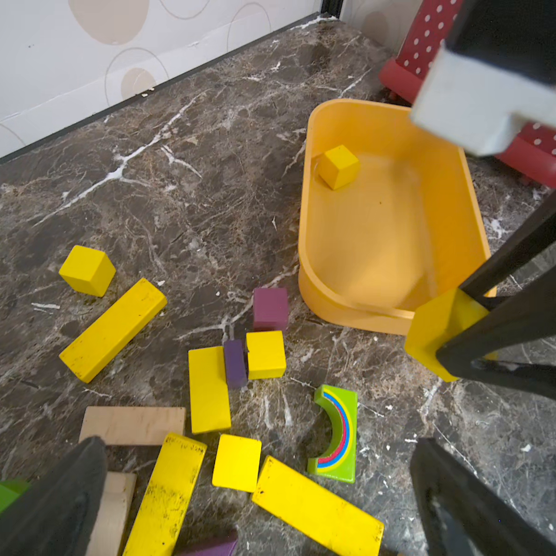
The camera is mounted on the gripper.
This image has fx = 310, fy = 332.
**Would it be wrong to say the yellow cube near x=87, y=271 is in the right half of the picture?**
yes

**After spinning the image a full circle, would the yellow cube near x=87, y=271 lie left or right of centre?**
left

